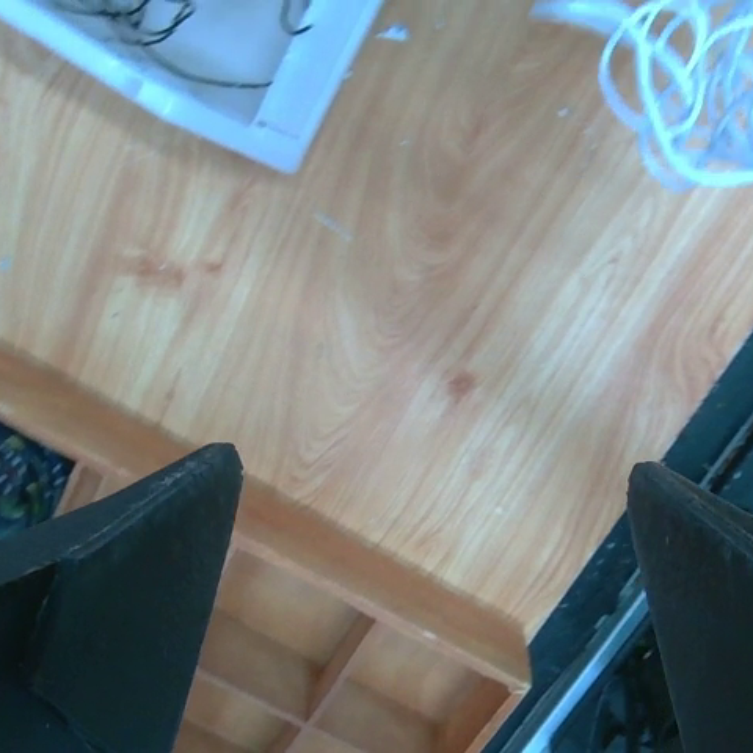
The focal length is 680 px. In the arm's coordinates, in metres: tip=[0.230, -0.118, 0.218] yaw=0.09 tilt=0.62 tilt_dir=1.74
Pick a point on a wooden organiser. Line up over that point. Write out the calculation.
Wooden organiser: pixel (360, 662)
Spot straight below the gripper: (462, 318)
Error right in the image ≈ -0.057 m
Error up in the image ≈ -0.212 m
Image right, in the arm's axes = (cos(yaw), sin(yaw)) = (cos(0.09), sin(0.09)) = (0.996, 0.090)
Image up, in the arm's axes = (-sin(yaw), cos(yaw)) = (-0.090, 0.996)
Move = error right × image right + error up × image up = -0.057 × (0.996, 0.090) + (-0.212) × (-0.090, 0.996) = (-0.038, -0.216) m
New position = tip + move = (0.230, -0.118) + (-0.038, -0.216) = (0.192, -0.334) m
Distance to move = √((-0.038)² + (-0.216)²) = 0.219 m
Lined up before the move (within 0.02 m)? 0.219 ≥ 0.02, so no
